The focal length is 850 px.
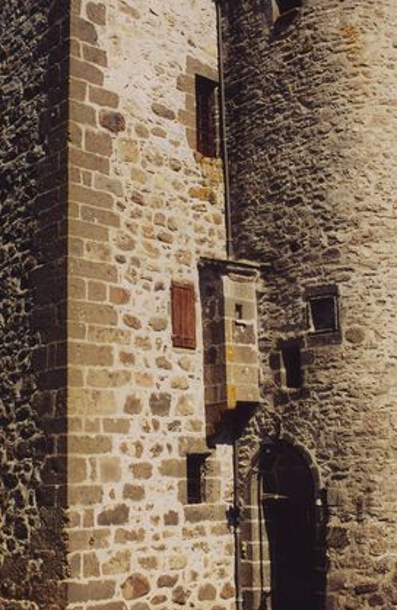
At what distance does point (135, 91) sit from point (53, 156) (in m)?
1.69

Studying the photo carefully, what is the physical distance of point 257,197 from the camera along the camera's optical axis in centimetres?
1259

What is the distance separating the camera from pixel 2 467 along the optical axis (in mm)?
10906

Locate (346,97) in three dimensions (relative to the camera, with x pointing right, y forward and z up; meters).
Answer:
(2.07, 11.92, 2.91)

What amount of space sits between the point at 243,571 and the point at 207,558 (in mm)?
638

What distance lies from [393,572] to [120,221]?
18.2 ft

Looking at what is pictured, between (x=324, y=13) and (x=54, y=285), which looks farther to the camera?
(x=324, y=13)

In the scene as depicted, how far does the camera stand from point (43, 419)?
33.8 feet

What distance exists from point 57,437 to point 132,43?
5566 mm

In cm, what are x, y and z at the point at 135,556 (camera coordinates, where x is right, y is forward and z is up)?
(-78, 1041, -307)

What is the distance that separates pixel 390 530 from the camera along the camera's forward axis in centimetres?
1062

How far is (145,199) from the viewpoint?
11.5 metres

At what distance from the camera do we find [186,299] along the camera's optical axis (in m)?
11.9

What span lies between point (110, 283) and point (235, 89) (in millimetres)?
4308

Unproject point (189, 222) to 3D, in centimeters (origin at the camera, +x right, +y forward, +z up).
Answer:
(-14, 1220, 119)

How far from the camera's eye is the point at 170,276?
11.7 meters

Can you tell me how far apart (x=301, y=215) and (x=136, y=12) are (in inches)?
146

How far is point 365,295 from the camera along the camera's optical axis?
37.3 feet

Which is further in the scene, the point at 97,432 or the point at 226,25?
the point at 226,25

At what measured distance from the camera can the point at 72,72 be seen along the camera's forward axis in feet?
35.5

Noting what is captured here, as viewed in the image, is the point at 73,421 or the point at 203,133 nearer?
the point at 73,421
